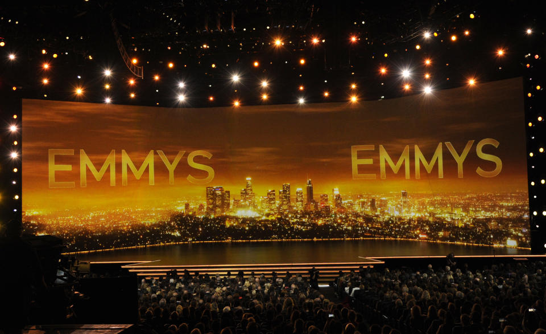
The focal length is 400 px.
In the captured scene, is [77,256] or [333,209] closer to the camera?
[77,256]

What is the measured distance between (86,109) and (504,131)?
1805cm

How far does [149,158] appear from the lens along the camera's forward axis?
741 inches

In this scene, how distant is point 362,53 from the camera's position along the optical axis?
14.8 m

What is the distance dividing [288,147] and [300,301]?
12.7 metres

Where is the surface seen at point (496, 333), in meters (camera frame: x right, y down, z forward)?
(2.92, 2.17, 5.25)

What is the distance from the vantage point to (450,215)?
1783 centimetres

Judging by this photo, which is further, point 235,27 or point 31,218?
point 31,218

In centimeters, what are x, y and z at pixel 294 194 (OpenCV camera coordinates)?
(112, 141, 2041)

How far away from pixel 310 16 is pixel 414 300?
27.2 feet

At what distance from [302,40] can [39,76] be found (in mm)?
10021

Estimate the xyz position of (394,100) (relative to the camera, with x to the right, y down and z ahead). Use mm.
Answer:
(5802, -3166, 19141)

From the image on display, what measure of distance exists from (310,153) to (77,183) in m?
10.8

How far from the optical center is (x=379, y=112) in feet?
63.2

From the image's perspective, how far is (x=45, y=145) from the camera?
1698 cm

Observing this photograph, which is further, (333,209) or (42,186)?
(333,209)

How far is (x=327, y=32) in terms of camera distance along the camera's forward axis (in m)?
11.1

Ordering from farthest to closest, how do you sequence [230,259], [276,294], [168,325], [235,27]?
[230,259], [235,27], [276,294], [168,325]

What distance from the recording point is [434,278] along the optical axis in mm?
9648

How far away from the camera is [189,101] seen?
19.2m

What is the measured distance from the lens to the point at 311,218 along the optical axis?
65.8 feet

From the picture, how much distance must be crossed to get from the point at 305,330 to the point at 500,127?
15021 millimetres

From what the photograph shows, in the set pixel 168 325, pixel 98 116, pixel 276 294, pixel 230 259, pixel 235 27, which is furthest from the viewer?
pixel 98 116
